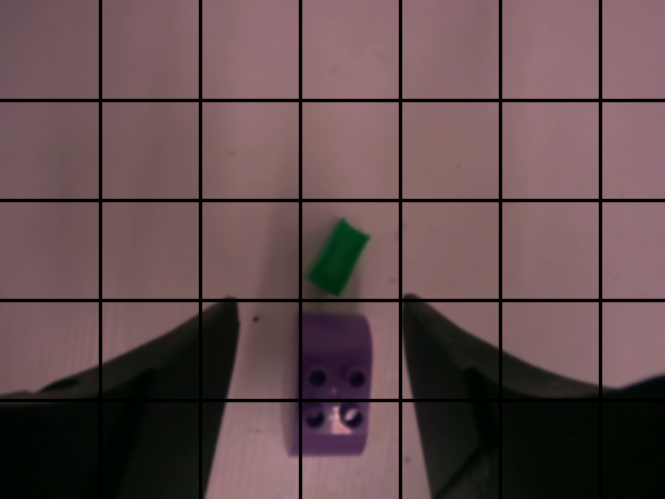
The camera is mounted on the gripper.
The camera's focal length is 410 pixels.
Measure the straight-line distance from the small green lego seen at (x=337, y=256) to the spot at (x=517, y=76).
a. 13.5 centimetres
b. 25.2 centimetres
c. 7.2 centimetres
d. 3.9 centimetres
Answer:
a. 13.5 centimetres
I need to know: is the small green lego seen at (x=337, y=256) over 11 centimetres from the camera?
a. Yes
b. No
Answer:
a. Yes
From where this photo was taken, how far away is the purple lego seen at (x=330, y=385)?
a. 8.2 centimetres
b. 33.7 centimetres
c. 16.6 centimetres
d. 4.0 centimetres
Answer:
c. 16.6 centimetres
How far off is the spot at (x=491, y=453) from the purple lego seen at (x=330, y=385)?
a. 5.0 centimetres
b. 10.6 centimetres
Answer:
b. 10.6 centimetres
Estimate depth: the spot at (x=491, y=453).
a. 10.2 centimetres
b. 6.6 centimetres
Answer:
b. 6.6 centimetres
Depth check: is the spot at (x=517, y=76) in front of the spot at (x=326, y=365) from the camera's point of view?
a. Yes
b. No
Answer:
b. No
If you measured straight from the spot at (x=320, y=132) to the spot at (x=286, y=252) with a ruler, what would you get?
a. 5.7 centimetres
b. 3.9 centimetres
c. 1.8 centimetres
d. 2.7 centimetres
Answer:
a. 5.7 centimetres
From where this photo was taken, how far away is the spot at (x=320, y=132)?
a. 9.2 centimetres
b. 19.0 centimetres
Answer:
b. 19.0 centimetres
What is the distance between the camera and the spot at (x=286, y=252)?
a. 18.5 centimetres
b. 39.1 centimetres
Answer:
a. 18.5 centimetres
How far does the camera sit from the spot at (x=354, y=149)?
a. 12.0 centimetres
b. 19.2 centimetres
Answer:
b. 19.2 centimetres
